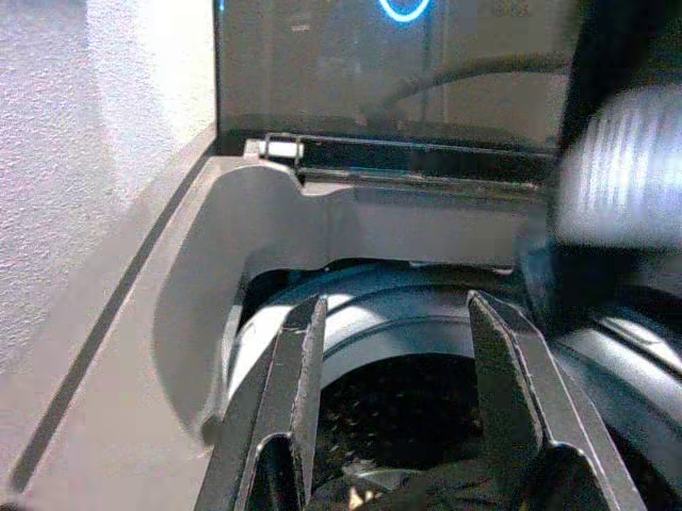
Input: The point at 551,461 closer than 4.7 inches to the lens? Answer yes or no.
Output: yes
Input: Tell me the distance from the camera to the point at 58,21. (Unit: inches) No need to be exact. Write numbers in words.
Output: fifteen inches
Input: Which one is less deep in the scene, the raised lid at 394,75 or the point at 634,410?
Output: the raised lid at 394,75
Input: Distance between the point at 32,319 and the raised lid at 394,75 please
(Unit: inches) No need to be exact. Write numbers in words.
Output: fourteen inches
Input: The point at 15,220 to the point at 551,461, how far, in inches? No need to be exact. Write numbers in words.
Output: sixteen inches
